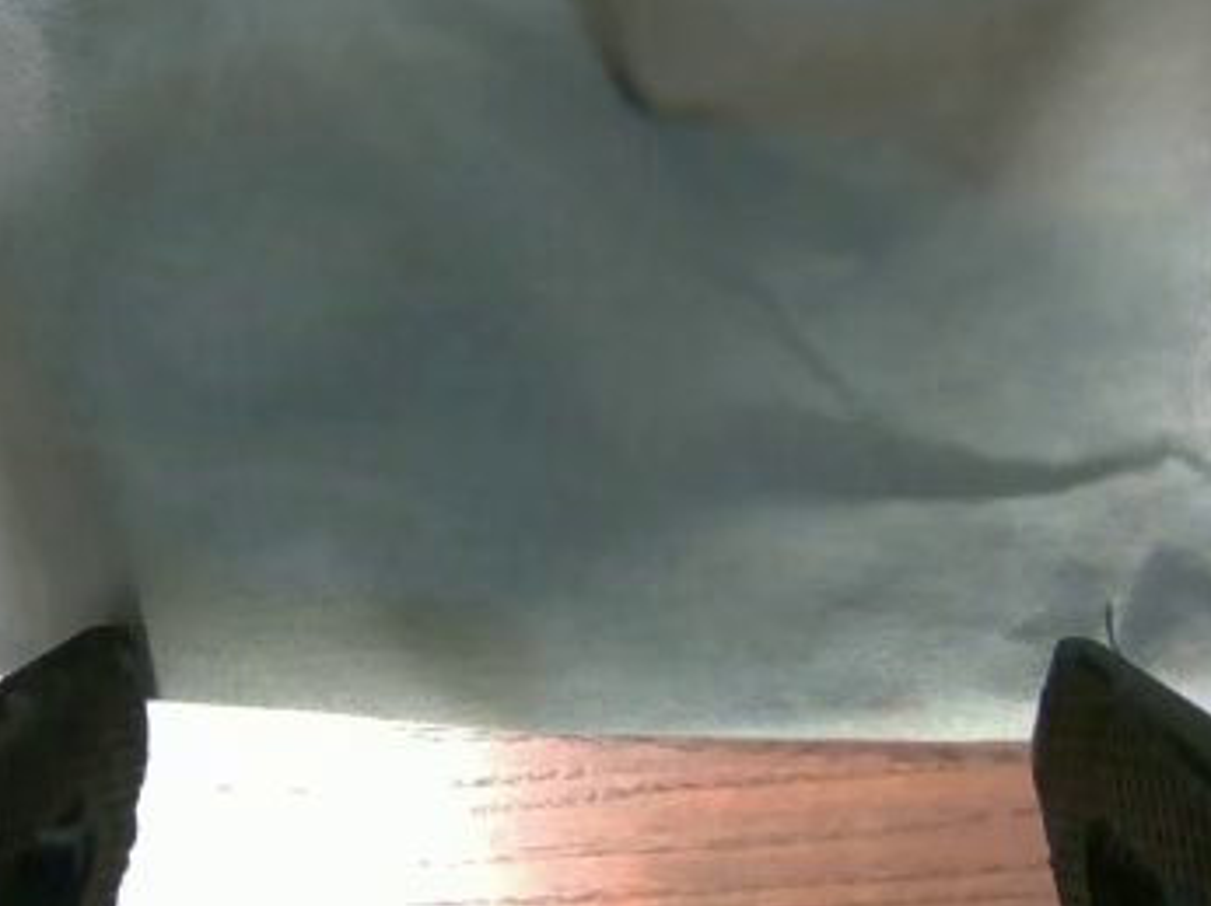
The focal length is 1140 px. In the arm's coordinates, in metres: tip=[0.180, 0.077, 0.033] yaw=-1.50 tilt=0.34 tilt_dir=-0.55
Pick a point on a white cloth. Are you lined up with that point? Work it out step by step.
White cloth: at (456, 190)
Where the gripper would land: (521, 550)
Error right in the picture ≈ -0.007 m
Error up in the picture ≈ 0.043 m
Picture right, in the arm's axes = (cos(yaw), sin(yaw)) = (cos(-1.50), sin(-1.50)) = (0.071, -0.997)
Picture up, in the arm's axes = (-sin(yaw), cos(yaw)) = (0.997, 0.071)
Move = error right × picture right + error up × picture up = -0.007 × (0.071, -0.997) + 0.043 × (0.997, 0.071) = (0.042, 0.010) m
New position = tip + move = (0.180, 0.077) + (0.042, 0.010) = (0.222, 0.087) m
Distance to move = √(0.042² + 0.010²) = 0.043 m
Lined up (within 0.02 m)? 0.043 ≥ 0.02, so no
